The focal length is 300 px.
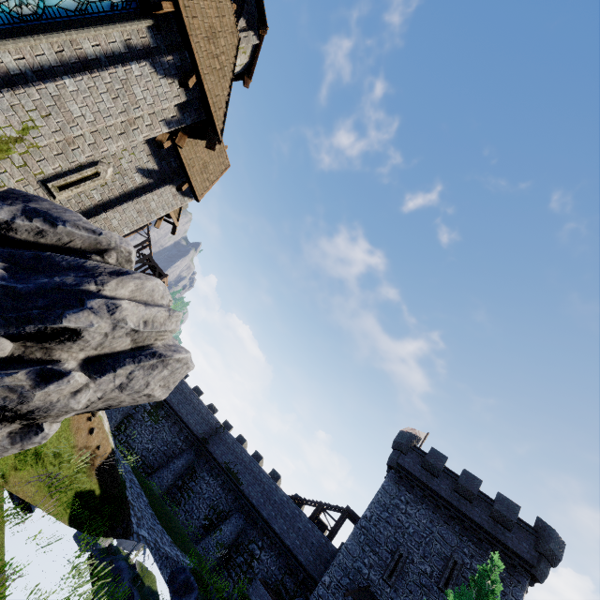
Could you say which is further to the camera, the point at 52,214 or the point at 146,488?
the point at 146,488

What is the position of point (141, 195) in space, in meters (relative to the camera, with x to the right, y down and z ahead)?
(-5.80, -3.81, 10.95)

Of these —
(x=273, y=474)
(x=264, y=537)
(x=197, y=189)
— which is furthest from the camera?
(x=273, y=474)

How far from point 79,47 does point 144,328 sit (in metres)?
6.19

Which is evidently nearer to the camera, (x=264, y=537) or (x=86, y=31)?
(x=86, y=31)

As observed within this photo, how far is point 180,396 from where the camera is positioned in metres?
32.3

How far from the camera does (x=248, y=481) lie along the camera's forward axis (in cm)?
2864

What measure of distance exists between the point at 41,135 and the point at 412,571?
94.8 feet

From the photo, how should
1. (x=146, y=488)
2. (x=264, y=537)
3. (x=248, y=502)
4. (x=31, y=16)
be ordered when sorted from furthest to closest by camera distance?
(x=248, y=502) > (x=264, y=537) > (x=146, y=488) > (x=31, y=16)

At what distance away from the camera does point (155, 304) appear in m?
7.86

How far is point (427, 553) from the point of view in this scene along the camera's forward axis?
20750mm

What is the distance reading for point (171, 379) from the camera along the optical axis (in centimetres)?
848

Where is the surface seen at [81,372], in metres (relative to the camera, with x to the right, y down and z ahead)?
(-4.74, 1.57, 6.50)

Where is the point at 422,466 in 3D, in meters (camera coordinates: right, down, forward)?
(9.78, 13.30, 23.98)

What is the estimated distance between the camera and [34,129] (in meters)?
6.22

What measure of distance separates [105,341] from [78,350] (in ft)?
1.75

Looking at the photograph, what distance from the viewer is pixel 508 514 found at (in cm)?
2083

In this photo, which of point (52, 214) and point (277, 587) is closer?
point (52, 214)

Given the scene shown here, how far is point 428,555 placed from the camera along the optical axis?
67.8 feet

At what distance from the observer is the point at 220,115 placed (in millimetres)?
8922

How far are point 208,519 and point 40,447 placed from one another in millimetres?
23542

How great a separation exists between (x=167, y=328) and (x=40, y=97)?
547 centimetres

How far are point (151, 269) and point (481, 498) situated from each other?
39.2 m
